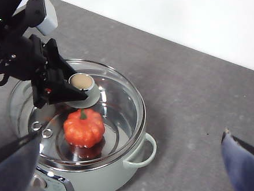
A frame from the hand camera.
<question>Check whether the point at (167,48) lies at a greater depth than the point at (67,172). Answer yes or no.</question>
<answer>Yes</answer>
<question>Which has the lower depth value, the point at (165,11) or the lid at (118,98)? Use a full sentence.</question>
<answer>Between the point at (165,11) and the lid at (118,98), the one that comes first in depth is the lid at (118,98).</answer>
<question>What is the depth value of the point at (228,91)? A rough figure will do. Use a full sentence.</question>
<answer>The image puts the point at (228,91) at a depth of 717 mm.</answer>
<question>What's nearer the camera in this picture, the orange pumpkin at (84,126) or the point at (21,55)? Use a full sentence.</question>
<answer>Of the orange pumpkin at (84,126) and the point at (21,55), the lower depth value goes to the point at (21,55).</answer>
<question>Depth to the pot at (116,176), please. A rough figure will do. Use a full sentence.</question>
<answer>From the lens, the pot at (116,176) is about 464 mm away.</answer>
